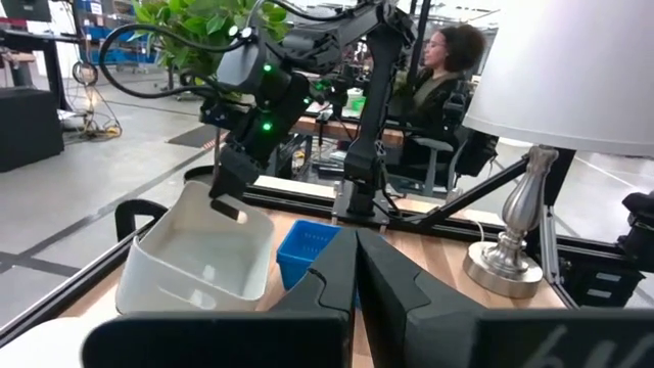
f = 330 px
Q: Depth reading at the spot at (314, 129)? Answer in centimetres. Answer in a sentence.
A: It's about 173.0cm away.
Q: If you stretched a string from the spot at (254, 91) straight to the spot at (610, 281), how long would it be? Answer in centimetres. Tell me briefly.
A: Close to 81.1cm.
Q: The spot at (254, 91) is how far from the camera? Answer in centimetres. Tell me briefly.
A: Around 38.2cm.
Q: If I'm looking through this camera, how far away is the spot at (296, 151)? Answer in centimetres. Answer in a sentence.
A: It's 270.4cm away.
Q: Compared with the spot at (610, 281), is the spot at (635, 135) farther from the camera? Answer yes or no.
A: no
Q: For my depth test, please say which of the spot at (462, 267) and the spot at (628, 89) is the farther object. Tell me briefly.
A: the spot at (462, 267)
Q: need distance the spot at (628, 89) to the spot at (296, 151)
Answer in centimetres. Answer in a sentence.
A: My estimate is 241.0cm.
